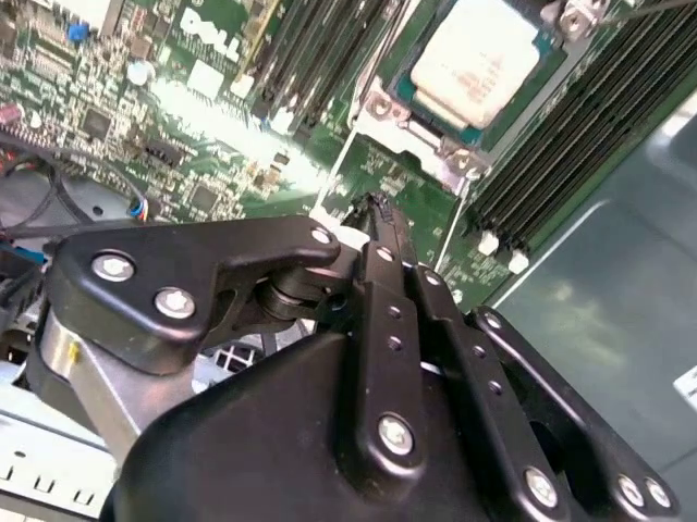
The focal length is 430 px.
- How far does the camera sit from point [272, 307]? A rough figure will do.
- 11 centimeters, roughly.
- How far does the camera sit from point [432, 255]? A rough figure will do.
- 24 centimeters, roughly.
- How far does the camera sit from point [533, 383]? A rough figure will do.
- 11 centimeters, roughly.
